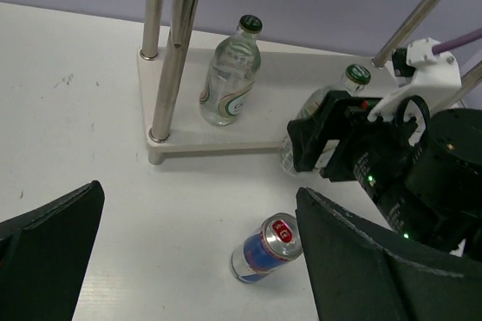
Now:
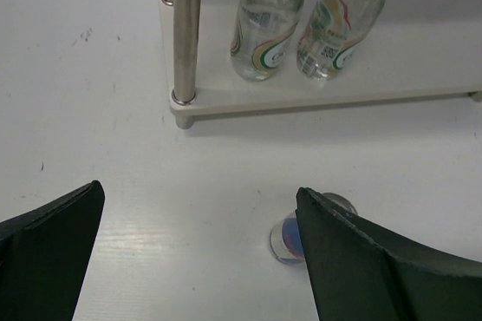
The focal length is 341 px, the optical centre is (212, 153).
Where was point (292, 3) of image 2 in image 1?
[250, 66]
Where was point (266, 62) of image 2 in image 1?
[229, 110]
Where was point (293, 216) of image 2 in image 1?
[253, 235]
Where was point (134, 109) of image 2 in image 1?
[111, 146]
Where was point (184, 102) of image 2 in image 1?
[159, 140]
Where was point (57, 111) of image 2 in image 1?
[38, 145]
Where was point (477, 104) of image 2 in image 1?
hidden
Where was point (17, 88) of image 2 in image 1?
[0, 123]
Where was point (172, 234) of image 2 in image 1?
[145, 258]
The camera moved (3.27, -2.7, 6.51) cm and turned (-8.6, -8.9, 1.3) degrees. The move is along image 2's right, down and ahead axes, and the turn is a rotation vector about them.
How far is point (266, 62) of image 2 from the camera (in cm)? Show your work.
Same point in image 1: (229, 110)
Lens distortion: small
Corrected for the turn = (229, 110) rotated by (8.6, 8.9, -1.3) degrees = (283, 54)
Parallax in x = 283 - 266 = 17 px
Pixels from centre = 283 - 212 = 71 px
Depth = (focal length * move right - pixels from centre * move ahead) / parallax = (341 * 3.27 - 71 * 6.51) / 17 = (1115.07 - 462.21) / 17 = 652.86 / 17 = 38.4 cm
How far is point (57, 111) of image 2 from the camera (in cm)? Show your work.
Same point in image 1: (38, 145)
Lens distortion: small
Corrected for the turn = (38, 145) rotated by (8.6, 8.9, -1.3) degrees = (98, 98)
Parallax in x = 98 - 57 = 41 px
Pixels from centre = 98 - 212 = -114 px
Depth = (focal length * move right - pixels from centre * move ahead) / parallax = (341 * 3.27 - (-114) * 6.51) / 41 = (1115.07 - (-742.14)) / 41 = 1857.21 / 41 = 45.3 cm
